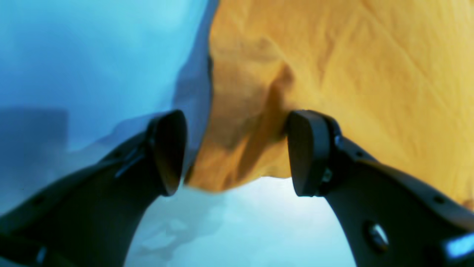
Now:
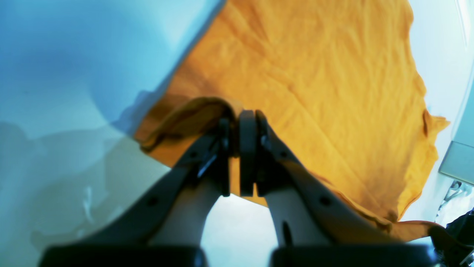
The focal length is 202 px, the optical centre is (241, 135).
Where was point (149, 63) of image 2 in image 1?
[164, 42]
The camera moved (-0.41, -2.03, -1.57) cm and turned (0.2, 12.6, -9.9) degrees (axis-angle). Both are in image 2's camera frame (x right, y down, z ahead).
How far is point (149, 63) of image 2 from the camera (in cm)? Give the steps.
Match in image 1: (164, 42)
Lens distortion: small
Corrected for the turn = (164, 42) rotated by (-0.2, -12.6, 9.9) degrees = (128, 16)
Disparity in y = 16 - 63 = -47 px
Pixels from centre = 16 - 135 = -119 px
Depth = (focal length · move down - pixels from centre · move ahead) / disparity = (202 · (-2.03) - (-119) · (-1.57)) / (-47) = (-410.06 - 186.83) / (-47) = -596.89 / (-47) = 12.7 cm
